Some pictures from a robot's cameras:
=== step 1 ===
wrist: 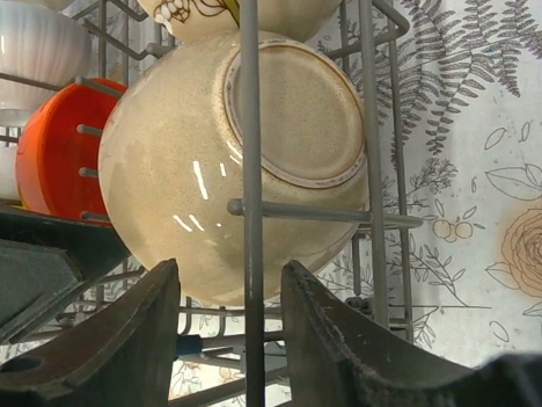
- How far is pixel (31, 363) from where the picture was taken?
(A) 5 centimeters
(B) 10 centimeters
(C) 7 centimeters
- C
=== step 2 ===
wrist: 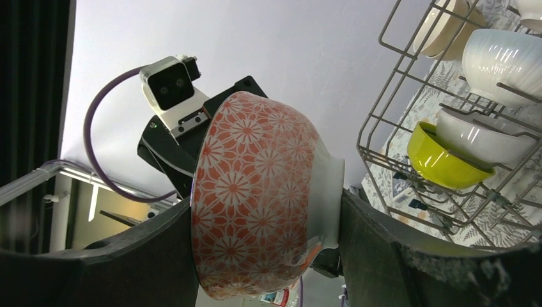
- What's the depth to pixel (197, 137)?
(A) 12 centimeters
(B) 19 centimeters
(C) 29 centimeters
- C
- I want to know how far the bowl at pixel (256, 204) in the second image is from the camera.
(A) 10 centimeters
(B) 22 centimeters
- A
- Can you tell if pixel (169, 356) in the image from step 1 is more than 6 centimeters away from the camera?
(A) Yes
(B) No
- A
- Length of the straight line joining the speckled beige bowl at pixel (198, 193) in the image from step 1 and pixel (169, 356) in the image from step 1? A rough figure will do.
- 6 centimeters
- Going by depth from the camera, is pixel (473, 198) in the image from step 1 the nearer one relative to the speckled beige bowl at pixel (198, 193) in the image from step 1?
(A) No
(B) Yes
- A
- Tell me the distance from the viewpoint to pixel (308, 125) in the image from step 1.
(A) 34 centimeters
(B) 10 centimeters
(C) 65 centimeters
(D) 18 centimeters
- D
